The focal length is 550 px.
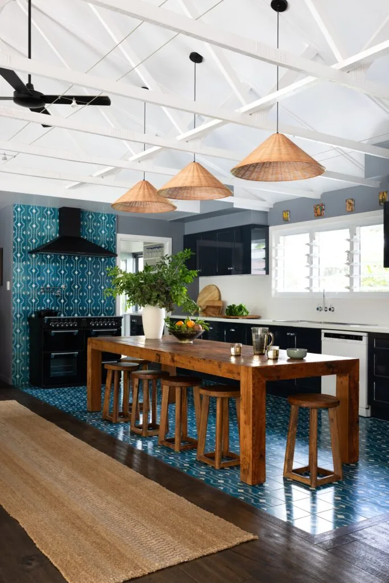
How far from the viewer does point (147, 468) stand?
3.97 m

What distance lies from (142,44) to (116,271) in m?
2.44

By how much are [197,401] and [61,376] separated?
3.59m

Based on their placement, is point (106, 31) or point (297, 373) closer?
point (297, 373)

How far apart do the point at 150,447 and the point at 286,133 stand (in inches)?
113

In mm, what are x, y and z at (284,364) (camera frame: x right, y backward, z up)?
(603, -3709, -490)

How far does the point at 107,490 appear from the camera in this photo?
137 inches

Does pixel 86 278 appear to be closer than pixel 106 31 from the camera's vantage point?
No

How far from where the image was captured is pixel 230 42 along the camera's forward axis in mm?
3254

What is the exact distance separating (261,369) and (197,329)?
143 centimetres

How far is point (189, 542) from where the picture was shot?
2.73 meters

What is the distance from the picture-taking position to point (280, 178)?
391 centimetres

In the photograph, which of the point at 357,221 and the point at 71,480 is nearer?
the point at 71,480

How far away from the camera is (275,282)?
8.23 meters

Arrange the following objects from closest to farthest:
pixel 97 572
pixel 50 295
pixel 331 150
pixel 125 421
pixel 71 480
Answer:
pixel 97 572 < pixel 71 480 < pixel 125 421 < pixel 331 150 < pixel 50 295

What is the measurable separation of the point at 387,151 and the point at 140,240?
460 cm

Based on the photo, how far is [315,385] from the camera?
6.40 m

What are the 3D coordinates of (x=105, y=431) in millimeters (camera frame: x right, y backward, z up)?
(-811, -5059, -1282)

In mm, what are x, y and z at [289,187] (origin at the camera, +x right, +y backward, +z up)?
(1230, -7203, 1352)

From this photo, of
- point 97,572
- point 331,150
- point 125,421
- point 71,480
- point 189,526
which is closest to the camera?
point 97,572

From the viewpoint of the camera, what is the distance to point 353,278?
23.1 ft

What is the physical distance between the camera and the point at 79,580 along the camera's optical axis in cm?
234

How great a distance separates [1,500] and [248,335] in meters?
4.62
